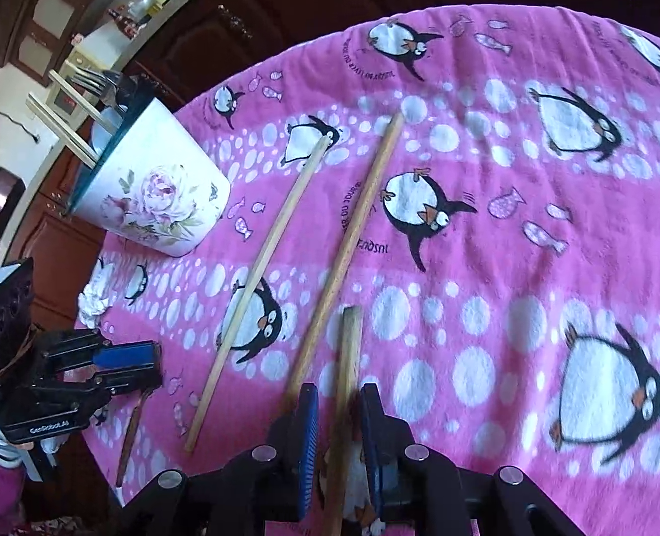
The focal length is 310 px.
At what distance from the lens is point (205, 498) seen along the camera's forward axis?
0.187 feet

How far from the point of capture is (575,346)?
0.09m

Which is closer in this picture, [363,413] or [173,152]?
[363,413]

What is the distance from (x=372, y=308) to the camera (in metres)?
0.14

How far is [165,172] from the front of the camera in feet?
0.65

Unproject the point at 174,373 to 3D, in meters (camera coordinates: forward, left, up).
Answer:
(0.191, 0.112, -0.071)

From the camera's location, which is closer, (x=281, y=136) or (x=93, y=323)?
(x=281, y=136)

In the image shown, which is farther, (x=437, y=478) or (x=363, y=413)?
(x=363, y=413)

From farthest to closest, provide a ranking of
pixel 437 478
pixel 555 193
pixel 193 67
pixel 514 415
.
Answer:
pixel 193 67 → pixel 555 193 → pixel 514 415 → pixel 437 478

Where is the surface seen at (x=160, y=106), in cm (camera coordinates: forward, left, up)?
(19.5, 13.1, 13.4)

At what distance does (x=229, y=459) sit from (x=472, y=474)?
0.424 feet

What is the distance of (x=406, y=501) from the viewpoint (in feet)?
0.19

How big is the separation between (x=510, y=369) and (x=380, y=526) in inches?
3.18

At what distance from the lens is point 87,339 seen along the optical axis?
0.655ft

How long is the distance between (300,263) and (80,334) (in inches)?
8.32

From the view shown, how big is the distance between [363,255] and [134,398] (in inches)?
8.61

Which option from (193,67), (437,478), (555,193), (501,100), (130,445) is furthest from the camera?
(193,67)

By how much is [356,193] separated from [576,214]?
12.3 cm

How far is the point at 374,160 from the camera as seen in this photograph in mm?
187

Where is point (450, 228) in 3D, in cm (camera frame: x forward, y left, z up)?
(14.0, -5.7, 2.0)

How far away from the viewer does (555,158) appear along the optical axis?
126 millimetres

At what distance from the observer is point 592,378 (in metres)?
0.08

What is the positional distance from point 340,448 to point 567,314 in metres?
0.11
